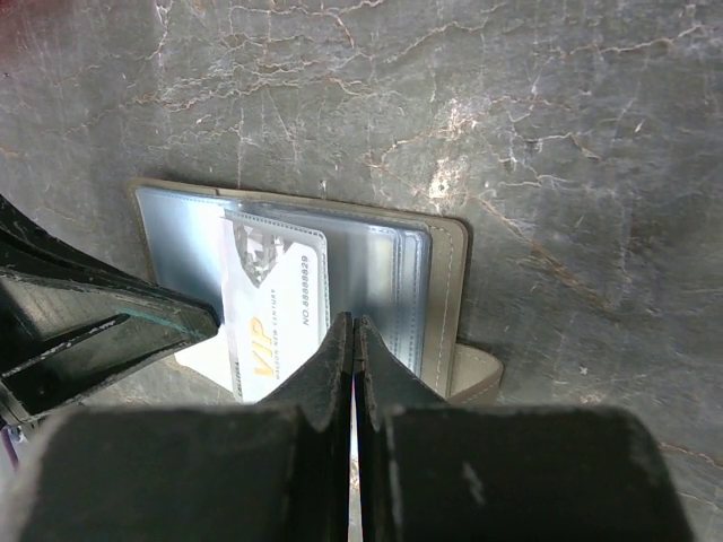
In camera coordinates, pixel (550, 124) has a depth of eleven centimetres.
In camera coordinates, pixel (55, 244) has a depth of eighteen centimetres.
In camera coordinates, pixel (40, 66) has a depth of twenty-three centimetres.
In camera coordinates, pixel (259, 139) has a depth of seventeen centimetres.
